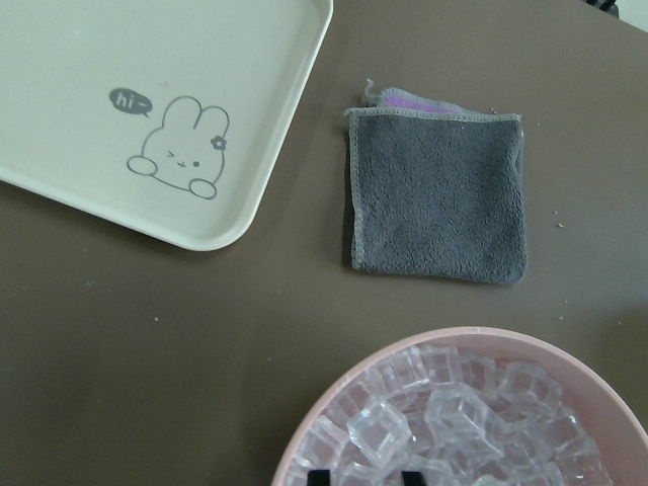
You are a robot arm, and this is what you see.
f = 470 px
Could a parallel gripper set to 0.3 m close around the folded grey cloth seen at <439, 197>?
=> yes
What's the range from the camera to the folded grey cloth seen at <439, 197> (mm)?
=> 327 mm
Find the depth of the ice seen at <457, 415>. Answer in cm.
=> 25.2 cm
